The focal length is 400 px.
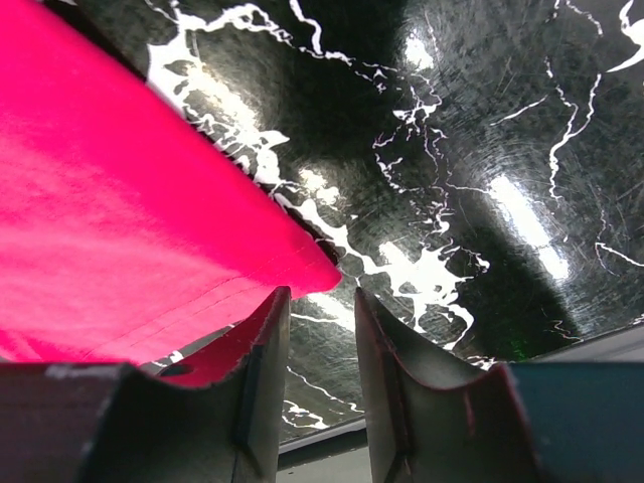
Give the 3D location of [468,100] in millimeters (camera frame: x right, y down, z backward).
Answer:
(40, -41, -111)

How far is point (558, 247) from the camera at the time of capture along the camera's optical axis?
15.1cm

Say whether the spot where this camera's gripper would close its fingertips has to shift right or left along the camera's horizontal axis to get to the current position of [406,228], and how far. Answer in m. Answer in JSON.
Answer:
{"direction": "right", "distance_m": 0.031}

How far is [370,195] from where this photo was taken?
0.440ft

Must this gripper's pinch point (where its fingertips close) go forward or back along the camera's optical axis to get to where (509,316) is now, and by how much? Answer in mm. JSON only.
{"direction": "forward", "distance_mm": 32}

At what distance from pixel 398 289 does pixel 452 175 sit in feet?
0.191

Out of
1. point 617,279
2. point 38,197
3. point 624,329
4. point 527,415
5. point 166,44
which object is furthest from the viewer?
point 624,329

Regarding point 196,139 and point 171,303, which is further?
point 171,303

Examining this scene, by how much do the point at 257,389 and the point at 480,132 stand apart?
0.313ft

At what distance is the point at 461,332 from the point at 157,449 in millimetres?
171

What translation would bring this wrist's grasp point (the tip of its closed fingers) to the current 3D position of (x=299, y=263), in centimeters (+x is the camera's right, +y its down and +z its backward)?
(-0.8, -1.3, -0.2)

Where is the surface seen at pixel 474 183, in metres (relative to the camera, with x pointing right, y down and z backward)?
(0.049, -0.021, -0.131)

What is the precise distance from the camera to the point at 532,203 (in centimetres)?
13.6

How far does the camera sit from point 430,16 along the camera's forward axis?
96mm

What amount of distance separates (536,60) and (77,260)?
0.560 ft

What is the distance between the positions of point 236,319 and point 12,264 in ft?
0.299

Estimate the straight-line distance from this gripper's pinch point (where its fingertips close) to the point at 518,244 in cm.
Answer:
7.8

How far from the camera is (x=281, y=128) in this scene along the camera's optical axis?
0.117m

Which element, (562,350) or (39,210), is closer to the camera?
(39,210)

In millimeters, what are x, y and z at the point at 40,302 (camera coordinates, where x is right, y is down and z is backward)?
(-126, 25, -172)

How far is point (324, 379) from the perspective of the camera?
224 millimetres

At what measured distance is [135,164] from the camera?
0.402 feet

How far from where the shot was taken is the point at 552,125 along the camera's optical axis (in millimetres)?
116

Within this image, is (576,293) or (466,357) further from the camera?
(466,357)

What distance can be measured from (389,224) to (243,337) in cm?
7.1

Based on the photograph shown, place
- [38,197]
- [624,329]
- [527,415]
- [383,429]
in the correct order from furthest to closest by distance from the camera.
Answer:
[624,329], [38,197], [383,429], [527,415]

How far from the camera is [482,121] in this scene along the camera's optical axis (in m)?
0.115
